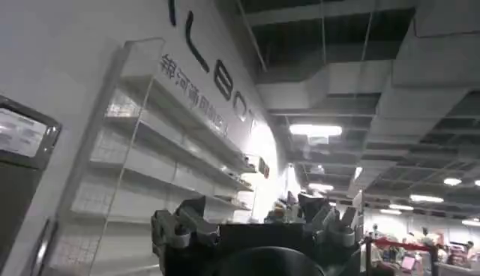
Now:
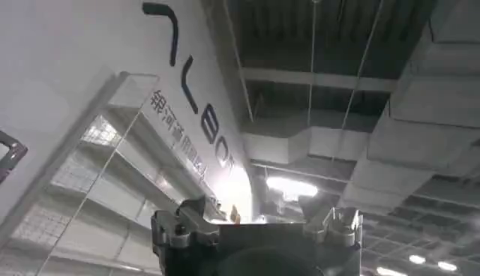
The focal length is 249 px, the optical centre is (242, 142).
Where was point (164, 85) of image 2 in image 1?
[171, 48]
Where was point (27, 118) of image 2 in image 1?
[52, 103]
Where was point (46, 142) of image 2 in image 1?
[75, 123]
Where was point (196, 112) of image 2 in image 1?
[207, 71]
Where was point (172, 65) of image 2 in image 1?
[174, 24]
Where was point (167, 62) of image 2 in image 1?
[168, 22]
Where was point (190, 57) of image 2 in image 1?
[190, 12]
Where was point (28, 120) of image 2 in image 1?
[54, 105]
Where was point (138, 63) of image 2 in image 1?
[139, 29]
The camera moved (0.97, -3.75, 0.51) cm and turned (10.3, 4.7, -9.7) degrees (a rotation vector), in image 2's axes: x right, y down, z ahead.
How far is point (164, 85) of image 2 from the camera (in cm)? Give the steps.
Same point in image 1: (171, 48)
Lens distortion: small
Corrected for the turn = (171, 48) rotated by (-10.3, -4.7, 9.7) degrees = (166, 83)
Disparity in x = 166 − 164 = 2 px, too small to triangulate
Depth ≈ 265.3 cm
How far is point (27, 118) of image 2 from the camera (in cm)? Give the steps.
Same point in image 1: (52, 103)
Lens distortion: small
Corrected for the turn = (52, 103) rotated by (-10.3, -4.7, 9.7) degrees = (29, 112)
Disparity in y = 112 − 118 = -6 px, too small to triangulate
Depth ≈ 143.4 cm
